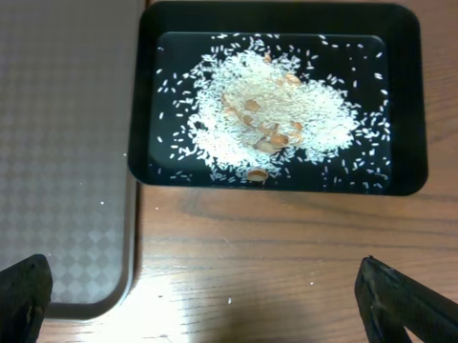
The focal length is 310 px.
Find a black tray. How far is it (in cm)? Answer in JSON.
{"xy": [179, 24], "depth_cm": 33.2}
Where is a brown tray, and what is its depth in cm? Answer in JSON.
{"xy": [16, 186], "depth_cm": 32.9}
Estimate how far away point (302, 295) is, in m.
0.303
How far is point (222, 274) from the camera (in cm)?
30.9
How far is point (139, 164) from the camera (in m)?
0.309
